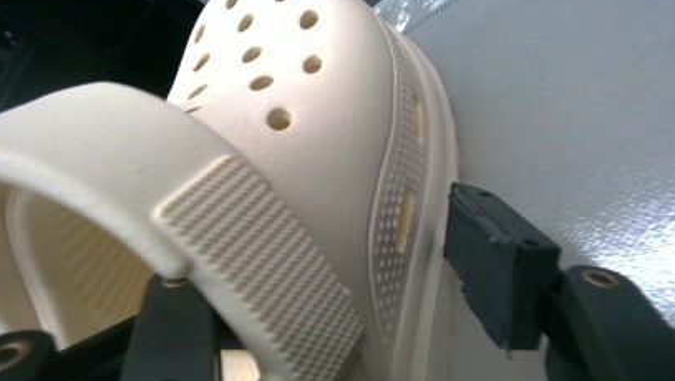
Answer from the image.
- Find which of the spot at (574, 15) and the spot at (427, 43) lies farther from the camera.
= spot at (427, 43)
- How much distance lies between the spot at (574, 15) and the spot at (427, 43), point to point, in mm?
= 63
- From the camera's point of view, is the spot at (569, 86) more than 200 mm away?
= No
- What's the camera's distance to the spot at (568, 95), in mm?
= 128
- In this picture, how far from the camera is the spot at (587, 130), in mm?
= 120
